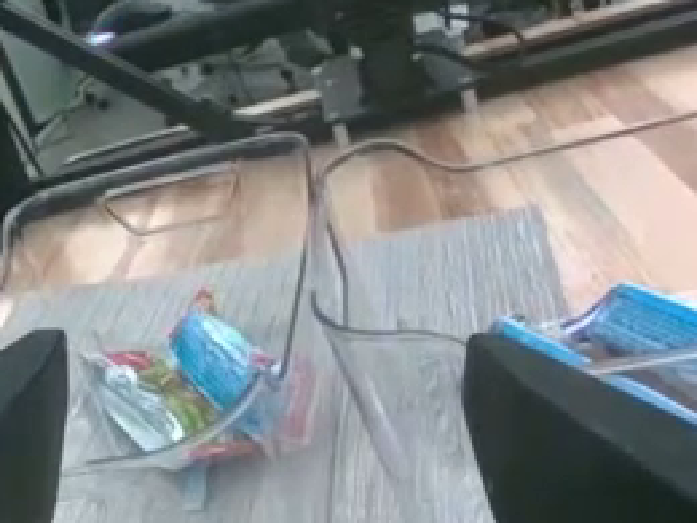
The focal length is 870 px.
Work out how far the spot at pixel [537, 288] is from the camera's viewpoint.
(A) 93 cm
(B) 48 cm

(B) 48 cm

Which one's nearer, the spot at pixel [427, 288] or the spot at pixel [237, 207]?
(A) the spot at pixel [237, 207]
(B) the spot at pixel [427, 288]

(B) the spot at pixel [427, 288]

Quick check: how far is the spot at pixel [1, 60] from the spot at pixel [49, 500]?
(A) 76 cm
(B) 49 cm

(A) 76 cm

Which is the more faraway one, the spot at pixel [612, 162] or the spot at pixel [49, 500]?
(A) the spot at pixel [49, 500]
(B) the spot at pixel [612, 162]

(B) the spot at pixel [612, 162]

Tell me if the spot at pixel [647, 9] is nearer to the camera than 200 cm.
(A) No
(B) Yes

(B) Yes

What depth does the camera see the spot at pixel [1, 60] at?
(A) 161 cm
(B) 726 cm
(C) 76 cm
(D) 342 cm

(C) 76 cm

How far is the spot at pixel [537, 288] to the spot at pixel [647, 9]?
(A) 45 cm
(B) 76 cm

(A) 45 cm

I want to know how far the spot at pixel [612, 162] is from the spot at pixel [237, 207].
(A) 27 cm
(B) 14 cm
(C) 7 cm

(A) 27 cm

